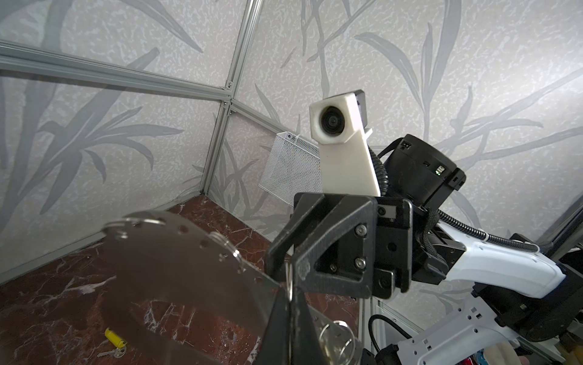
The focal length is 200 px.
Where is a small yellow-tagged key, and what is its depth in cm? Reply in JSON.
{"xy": [116, 340], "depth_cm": 38.0}
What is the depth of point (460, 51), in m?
0.52
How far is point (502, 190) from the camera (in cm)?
55.2
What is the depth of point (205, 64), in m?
0.61
